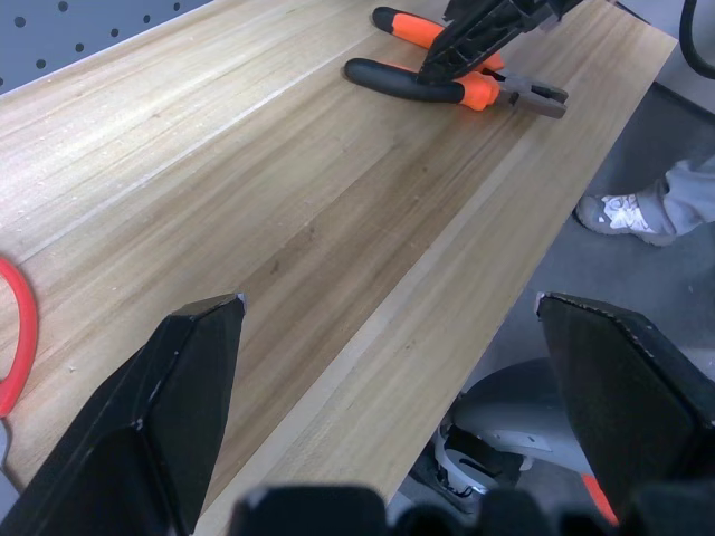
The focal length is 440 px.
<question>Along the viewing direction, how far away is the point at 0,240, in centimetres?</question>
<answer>Approx. 20 centimetres.</answer>
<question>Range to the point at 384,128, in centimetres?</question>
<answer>Approx. 28 centimetres.</answer>
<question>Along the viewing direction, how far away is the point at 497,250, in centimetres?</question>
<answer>Approx. 25 centimetres.</answer>
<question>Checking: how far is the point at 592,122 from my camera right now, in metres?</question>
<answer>Approx. 0.32 metres.</answer>
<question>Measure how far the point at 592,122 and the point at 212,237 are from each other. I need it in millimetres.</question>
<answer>Approx. 279 millimetres.</answer>
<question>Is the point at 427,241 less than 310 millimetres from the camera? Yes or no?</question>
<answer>Yes.</answer>
